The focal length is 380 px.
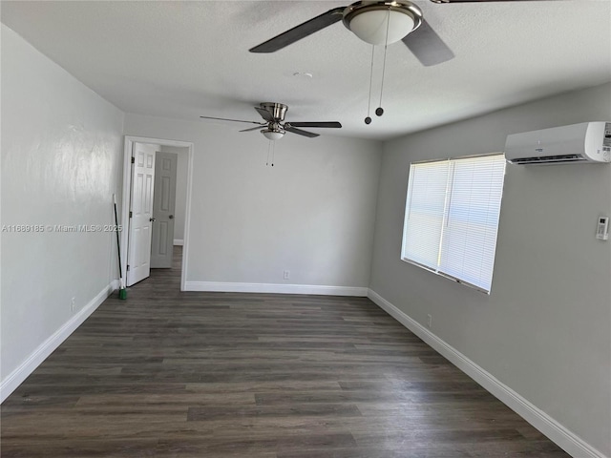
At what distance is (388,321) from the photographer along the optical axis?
487 cm

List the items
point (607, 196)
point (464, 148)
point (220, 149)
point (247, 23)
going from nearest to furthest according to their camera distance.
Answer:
point (247, 23) < point (607, 196) < point (464, 148) < point (220, 149)

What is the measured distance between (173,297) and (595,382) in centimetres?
455

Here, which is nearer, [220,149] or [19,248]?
[19,248]

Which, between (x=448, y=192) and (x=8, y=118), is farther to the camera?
(x=448, y=192)

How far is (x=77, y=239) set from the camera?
3.69 metres

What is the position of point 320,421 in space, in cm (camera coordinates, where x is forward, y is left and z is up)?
(258, -10, -131)

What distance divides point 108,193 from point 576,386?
4836 millimetres

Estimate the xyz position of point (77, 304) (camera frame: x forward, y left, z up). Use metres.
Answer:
(3.82, 2.30, -0.77)

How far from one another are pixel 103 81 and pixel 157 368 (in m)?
2.55

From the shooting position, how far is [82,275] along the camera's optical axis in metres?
3.90

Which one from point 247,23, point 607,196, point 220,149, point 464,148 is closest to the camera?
point 247,23

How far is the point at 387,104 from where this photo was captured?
342cm

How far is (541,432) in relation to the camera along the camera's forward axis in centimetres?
264

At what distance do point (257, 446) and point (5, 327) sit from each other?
1821mm

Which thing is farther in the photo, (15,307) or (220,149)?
(220,149)

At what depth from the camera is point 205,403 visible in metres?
2.68

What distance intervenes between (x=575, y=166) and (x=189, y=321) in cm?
388

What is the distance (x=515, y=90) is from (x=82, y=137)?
146 inches

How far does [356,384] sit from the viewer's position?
314 centimetres

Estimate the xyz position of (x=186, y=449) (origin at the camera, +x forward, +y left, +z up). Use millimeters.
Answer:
(2188, 688, -1279)

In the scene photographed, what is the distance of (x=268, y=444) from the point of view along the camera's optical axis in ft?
7.55

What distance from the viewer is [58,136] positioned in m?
3.05
